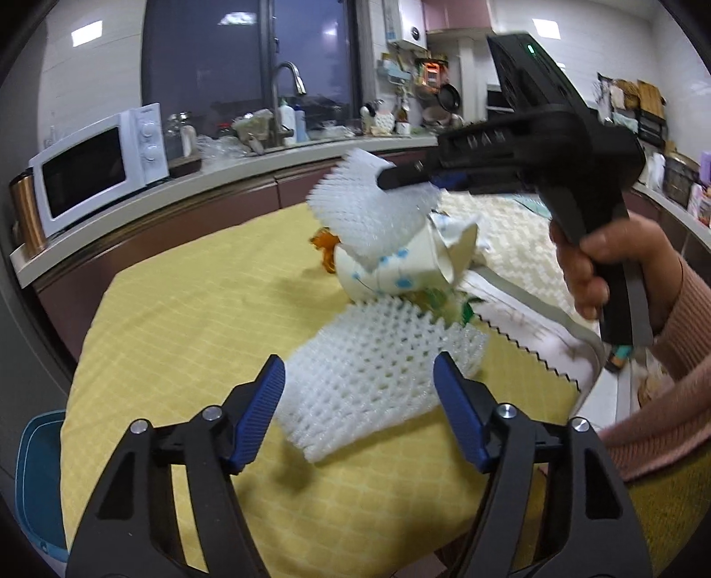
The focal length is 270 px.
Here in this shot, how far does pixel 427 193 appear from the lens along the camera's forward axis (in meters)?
0.176

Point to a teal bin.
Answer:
(37, 466)

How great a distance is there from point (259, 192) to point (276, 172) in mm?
75

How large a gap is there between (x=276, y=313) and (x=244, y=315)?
28mm

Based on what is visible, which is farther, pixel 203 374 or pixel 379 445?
pixel 203 374

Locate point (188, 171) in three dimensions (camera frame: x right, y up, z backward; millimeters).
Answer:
(-531, 362, -677)

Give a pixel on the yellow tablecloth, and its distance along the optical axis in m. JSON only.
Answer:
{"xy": [187, 339], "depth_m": 0.184}

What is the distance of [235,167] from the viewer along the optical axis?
578mm

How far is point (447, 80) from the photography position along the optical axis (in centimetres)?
173.8

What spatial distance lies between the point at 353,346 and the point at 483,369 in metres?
0.082

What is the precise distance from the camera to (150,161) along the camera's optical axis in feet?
1.784

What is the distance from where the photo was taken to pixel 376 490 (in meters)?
0.096

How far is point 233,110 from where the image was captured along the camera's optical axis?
1052 mm

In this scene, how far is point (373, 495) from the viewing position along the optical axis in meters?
0.093

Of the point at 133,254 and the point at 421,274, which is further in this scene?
the point at 133,254

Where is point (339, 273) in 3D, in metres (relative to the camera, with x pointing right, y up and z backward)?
(-0.014, 0.010, -0.202)

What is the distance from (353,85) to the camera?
157.1cm

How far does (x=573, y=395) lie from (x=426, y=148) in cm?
132.5
